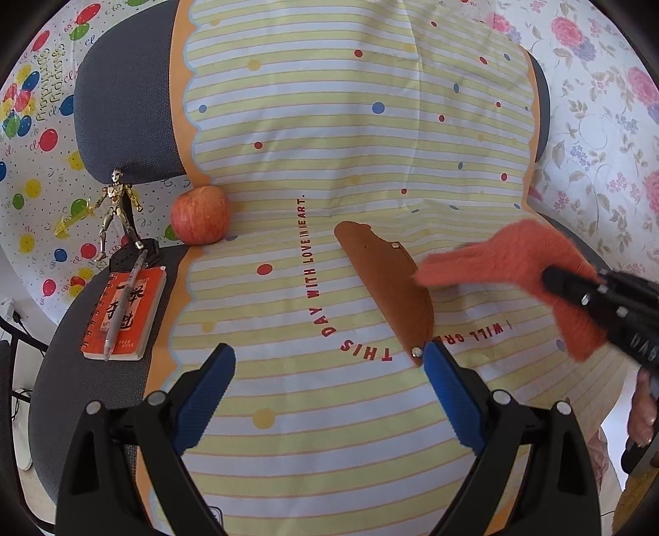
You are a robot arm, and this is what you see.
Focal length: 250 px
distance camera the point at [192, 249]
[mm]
267 mm
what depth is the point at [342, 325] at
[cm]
18 cm
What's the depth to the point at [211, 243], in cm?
27 cm
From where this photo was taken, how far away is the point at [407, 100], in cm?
24 cm
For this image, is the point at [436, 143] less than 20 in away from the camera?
Yes
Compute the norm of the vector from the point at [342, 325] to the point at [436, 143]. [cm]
27 cm
